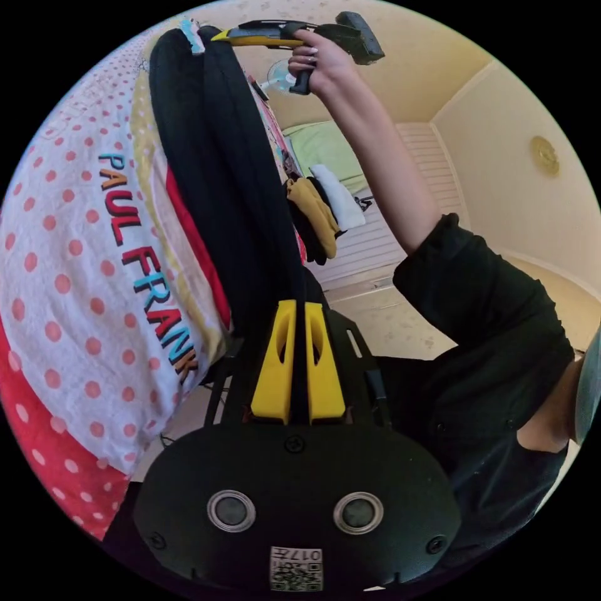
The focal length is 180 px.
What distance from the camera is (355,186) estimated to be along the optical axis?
198.5 cm

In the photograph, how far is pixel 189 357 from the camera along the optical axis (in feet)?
0.477

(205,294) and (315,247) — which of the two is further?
(315,247)

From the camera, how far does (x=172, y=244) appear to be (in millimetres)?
132

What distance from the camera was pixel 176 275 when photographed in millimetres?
135

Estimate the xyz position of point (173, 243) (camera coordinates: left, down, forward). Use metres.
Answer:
(0.121, -0.060, 0.132)

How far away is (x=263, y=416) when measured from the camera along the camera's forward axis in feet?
0.198

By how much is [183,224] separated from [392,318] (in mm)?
1574

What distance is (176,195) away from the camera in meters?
0.135

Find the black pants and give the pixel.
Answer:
(220, 176)

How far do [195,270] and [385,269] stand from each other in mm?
2958

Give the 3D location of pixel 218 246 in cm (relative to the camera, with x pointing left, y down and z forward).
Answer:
(9.2, -6.7, 17.3)

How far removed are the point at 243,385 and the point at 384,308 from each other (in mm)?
1784

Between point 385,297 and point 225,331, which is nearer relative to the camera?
point 225,331

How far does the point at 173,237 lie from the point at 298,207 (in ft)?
1.777

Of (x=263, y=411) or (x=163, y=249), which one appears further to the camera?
(x=163, y=249)

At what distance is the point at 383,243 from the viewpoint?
8.165 feet

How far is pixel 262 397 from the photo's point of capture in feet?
0.214
